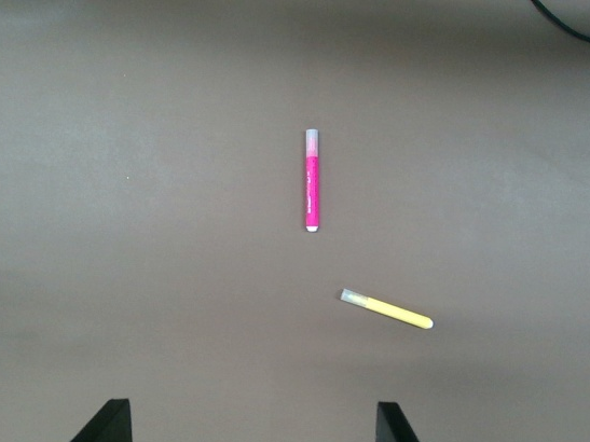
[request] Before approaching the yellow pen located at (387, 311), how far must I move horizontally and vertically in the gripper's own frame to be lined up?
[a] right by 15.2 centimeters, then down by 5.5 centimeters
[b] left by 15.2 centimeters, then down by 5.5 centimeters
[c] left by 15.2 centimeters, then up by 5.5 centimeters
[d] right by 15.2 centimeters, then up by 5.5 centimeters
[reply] a
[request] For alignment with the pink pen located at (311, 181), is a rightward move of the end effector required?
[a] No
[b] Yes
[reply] b
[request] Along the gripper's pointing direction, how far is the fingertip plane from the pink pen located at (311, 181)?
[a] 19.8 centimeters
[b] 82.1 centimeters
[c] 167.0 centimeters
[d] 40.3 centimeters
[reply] d
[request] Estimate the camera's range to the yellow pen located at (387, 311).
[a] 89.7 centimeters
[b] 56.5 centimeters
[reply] b
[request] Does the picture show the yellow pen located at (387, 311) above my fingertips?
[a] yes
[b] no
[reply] a
